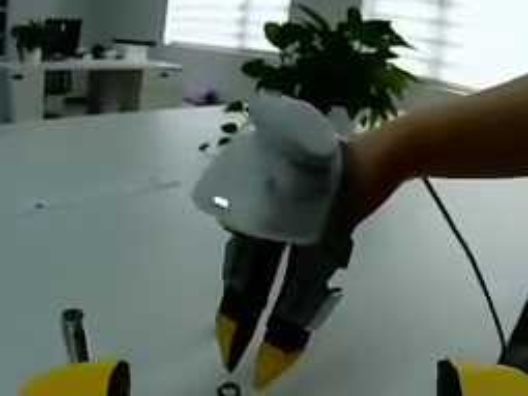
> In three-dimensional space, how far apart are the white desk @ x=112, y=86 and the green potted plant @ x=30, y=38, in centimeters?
about 75.2 centimeters
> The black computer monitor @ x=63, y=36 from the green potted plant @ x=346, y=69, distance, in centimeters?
about 294.6 centimeters
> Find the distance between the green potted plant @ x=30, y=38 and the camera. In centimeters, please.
about 275.9 centimeters
